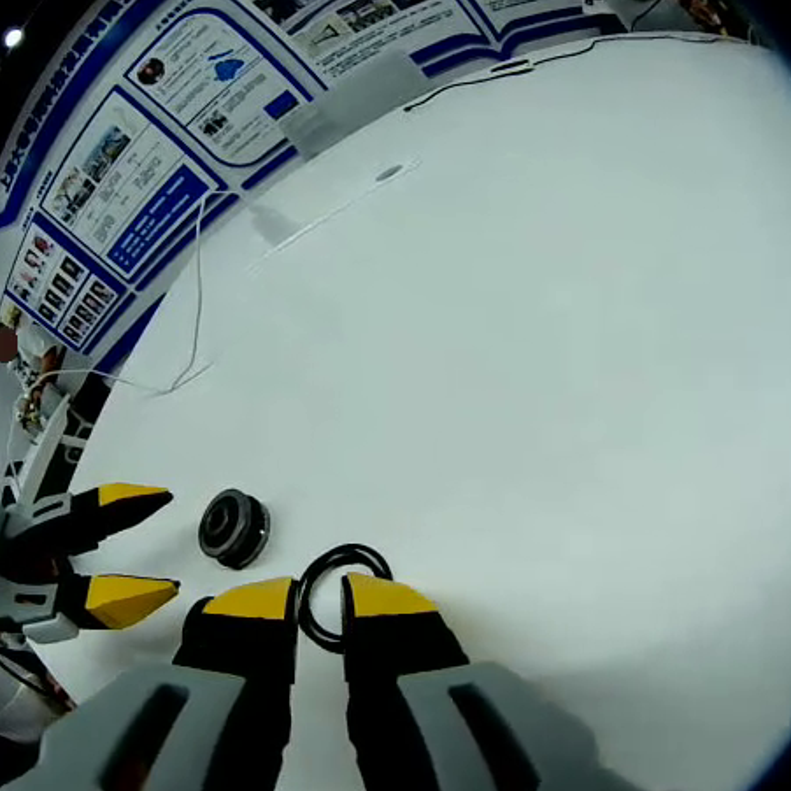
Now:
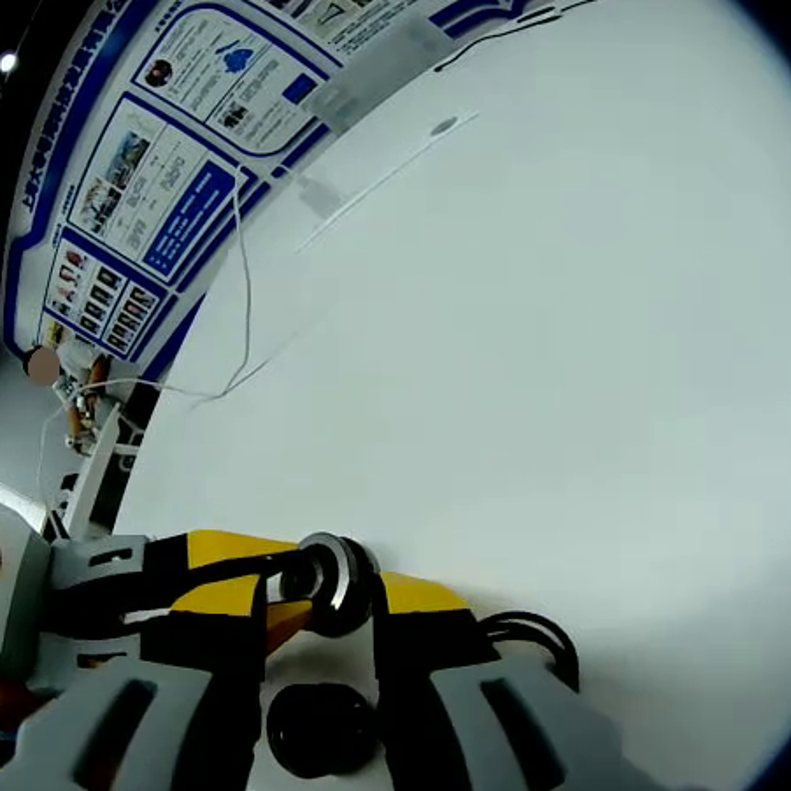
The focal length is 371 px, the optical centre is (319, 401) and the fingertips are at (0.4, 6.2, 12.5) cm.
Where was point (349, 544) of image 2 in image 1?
[250, 498]
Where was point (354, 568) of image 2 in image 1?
[249, 513]
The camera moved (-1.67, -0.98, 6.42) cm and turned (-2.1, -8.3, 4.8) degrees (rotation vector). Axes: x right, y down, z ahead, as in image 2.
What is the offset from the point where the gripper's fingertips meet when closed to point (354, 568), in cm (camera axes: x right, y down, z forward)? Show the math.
Match in image 1: (249, 513)
Lens distortion: too large to triangulate
Estimated depth ≈ 12.8 cm
Right of the camera ≈ 1.3 cm
Down from the camera ≈ 6.2 cm
Offset = (right, down, depth) - fingertips = (1.3, 6.2, 12.8) - (0.4, 6.2, 12.5) = (0.9, 0.0, 0.3) cm
Is that point where the fingertips would close? yes
